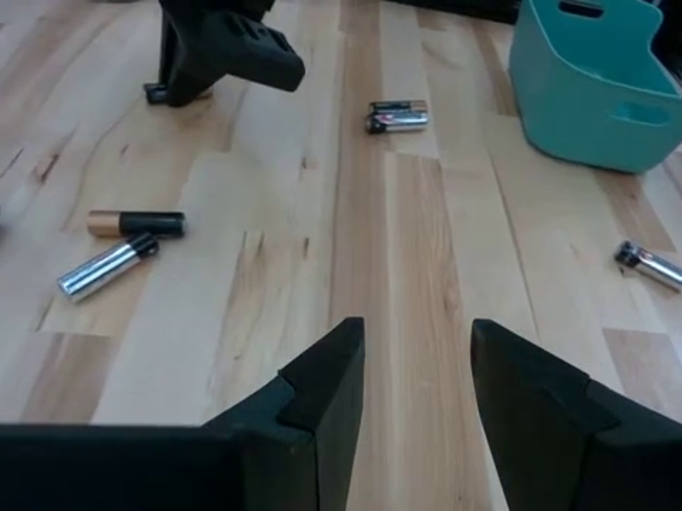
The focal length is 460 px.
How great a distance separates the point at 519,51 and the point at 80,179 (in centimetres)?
39.6

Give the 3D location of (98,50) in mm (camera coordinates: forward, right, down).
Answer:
(403, -203, -173)

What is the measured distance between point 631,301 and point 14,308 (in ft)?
1.177

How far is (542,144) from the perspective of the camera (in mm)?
377

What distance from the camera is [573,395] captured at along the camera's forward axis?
65 millimetres

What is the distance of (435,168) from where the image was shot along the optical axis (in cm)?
35.6

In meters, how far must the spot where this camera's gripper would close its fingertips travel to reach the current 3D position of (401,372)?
0.138

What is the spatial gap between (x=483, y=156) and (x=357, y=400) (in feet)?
1.071

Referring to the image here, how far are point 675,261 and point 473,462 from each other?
0.767 ft

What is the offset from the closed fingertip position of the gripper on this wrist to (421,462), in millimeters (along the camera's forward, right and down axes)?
(103, 19, 77)

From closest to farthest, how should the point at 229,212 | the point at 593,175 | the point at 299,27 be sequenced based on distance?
the point at 229,212 → the point at 593,175 → the point at 299,27

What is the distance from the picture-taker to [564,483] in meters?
0.061

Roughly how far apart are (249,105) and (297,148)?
0.064 meters

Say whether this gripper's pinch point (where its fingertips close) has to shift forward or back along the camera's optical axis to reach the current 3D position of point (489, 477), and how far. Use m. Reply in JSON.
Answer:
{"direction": "forward", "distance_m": 0.101}

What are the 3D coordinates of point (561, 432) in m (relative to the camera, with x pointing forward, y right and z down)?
(0.061, 0.031, 0.025)

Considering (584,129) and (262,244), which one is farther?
(584,129)

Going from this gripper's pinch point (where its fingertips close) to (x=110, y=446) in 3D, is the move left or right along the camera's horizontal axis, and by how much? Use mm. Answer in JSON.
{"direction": "left", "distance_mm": 37}

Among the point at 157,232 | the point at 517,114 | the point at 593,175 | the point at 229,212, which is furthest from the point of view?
the point at 517,114

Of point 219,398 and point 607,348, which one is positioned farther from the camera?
point 607,348

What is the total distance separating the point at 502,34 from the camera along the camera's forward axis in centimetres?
55.1

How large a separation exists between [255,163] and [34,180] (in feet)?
0.439

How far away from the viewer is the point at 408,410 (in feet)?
0.743

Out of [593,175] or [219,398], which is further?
[593,175]

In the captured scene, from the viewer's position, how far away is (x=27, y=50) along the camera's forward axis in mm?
389

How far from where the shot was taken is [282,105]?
386mm

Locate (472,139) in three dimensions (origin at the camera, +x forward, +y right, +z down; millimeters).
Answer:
(391, 114, -100)

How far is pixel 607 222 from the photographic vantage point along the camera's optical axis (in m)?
0.341
